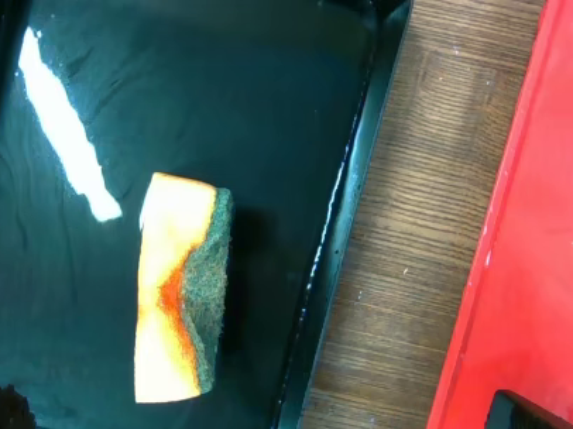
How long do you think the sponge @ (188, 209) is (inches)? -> Roughly 3.6 inches.
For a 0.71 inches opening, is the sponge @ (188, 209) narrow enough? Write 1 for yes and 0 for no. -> 0
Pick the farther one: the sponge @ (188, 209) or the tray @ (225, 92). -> The tray, by depth.
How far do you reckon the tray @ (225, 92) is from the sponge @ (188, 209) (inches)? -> About 2.9 inches.
